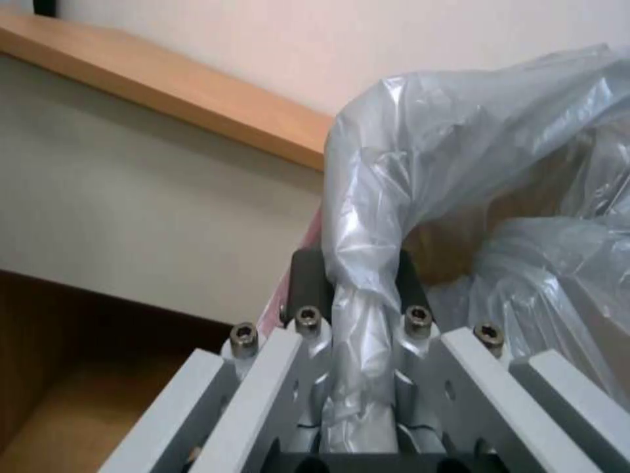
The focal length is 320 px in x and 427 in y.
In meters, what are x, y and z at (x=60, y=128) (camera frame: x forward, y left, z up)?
(0.258, 0.205, 0.065)

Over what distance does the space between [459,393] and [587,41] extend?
0.795m

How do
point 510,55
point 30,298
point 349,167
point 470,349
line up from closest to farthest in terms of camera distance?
point 470,349 → point 349,167 → point 30,298 → point 510,55

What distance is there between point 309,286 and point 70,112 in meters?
0.253

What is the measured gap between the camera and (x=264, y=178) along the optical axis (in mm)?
287

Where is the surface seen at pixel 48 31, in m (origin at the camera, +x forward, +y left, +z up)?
(0.277, 0.230, 0.132)

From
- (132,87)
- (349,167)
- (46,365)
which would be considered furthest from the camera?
(46,365)

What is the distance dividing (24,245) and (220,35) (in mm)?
386

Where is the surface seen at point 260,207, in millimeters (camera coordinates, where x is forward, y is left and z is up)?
(295, 50, 19)

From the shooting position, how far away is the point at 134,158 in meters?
0.270

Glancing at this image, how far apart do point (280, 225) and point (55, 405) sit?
0.407 m

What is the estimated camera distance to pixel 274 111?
0.380 m

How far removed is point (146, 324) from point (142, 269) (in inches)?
14.08

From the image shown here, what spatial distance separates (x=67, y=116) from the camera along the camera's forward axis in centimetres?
25.5

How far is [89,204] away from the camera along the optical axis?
0.908ft

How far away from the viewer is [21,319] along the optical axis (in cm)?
37.4

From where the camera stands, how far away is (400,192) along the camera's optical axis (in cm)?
12.1

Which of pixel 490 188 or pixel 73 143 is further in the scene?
pixel 73 143

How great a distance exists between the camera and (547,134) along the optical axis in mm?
125

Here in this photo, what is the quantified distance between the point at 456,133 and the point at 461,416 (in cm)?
7.7

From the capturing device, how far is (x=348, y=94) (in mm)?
602

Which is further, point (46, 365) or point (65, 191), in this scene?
point (46, 365)

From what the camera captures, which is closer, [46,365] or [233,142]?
[233,142]
